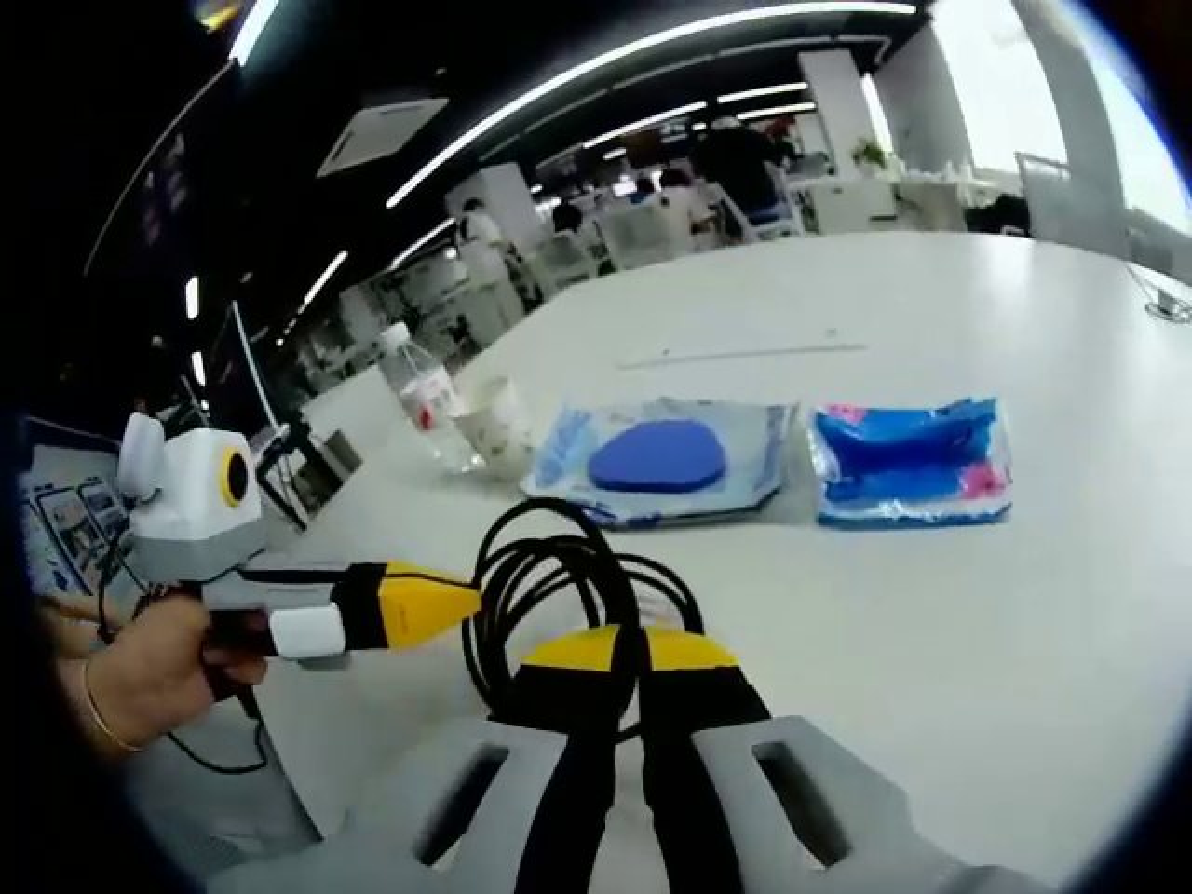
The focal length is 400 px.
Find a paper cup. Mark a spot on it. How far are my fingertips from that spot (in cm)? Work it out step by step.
Where the fingertips would meet: pixel (652, 614), depth ≈ 12.8 cm
Paper cup: pixel (490, 418), depth ≈ 32.4 cm
Forward = object depth − fingertip depth = 32.4 − 12.8 = 19.6 cm
Right of the fingertips ≈ -12.2 cm
Down from the fingertips ≈ -8.5 cm
Distance = √(forward² + right² + down²) = √(19.6² + (-12.2)² + (-8.5)²) = 24.6 cm
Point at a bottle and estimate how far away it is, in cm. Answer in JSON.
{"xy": [416, 373], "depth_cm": 35.1}
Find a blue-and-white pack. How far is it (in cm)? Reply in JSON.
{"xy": [751, 433], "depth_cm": 27.6}
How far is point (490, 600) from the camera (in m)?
0.169
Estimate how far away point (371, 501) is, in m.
0.460
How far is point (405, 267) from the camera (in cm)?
458.4
